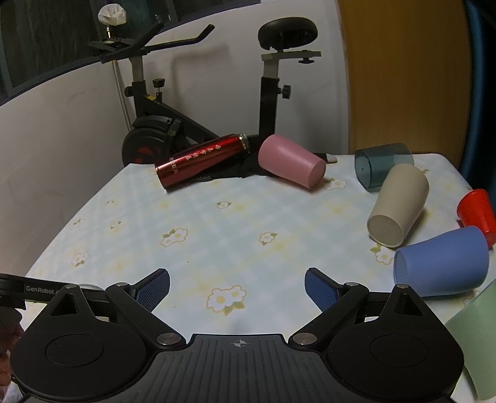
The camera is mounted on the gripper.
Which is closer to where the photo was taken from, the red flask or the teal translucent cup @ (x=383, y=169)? The teal translucent cup
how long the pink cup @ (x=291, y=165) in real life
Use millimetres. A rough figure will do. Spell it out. One hundred eighteen millimetres
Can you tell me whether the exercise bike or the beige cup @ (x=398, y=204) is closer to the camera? The beige cup
